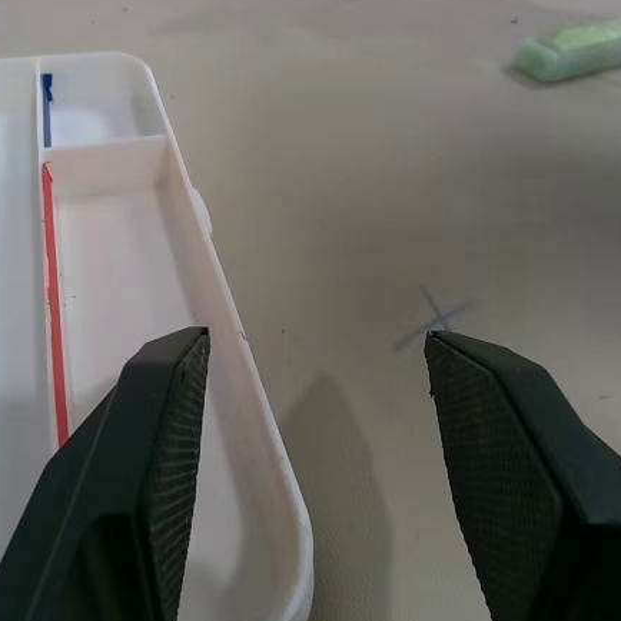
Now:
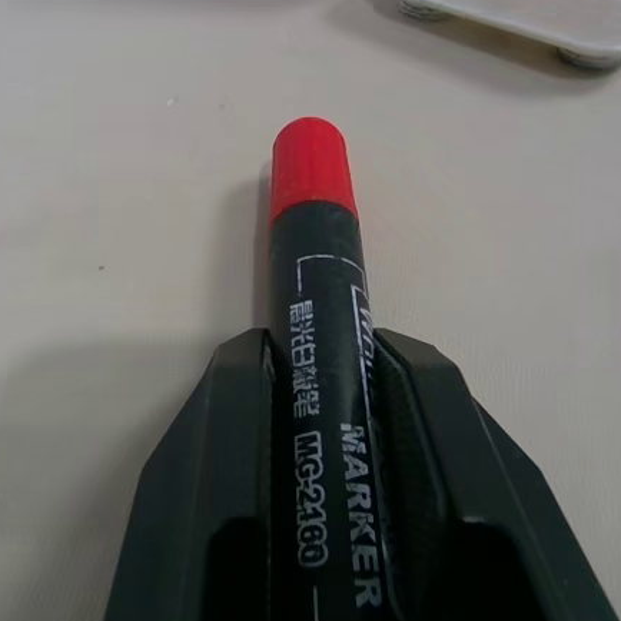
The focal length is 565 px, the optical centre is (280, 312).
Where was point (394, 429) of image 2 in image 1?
on the gripper
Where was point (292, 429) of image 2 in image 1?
moved
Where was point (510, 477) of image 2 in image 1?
on the gripper
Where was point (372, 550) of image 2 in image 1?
out of view
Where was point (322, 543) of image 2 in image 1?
out of view
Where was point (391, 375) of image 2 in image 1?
on the gripper
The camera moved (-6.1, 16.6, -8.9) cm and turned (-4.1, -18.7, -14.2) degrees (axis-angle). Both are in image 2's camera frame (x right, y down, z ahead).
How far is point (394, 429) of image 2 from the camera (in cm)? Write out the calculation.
Same point in image 1: it moves with the camera, so can't triangulate
Depth ≈ 7.2 cm
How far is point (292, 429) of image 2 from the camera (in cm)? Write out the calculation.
Same point in image 1: it moved, so can't triangulate
Depth ≈ 7.7 cm
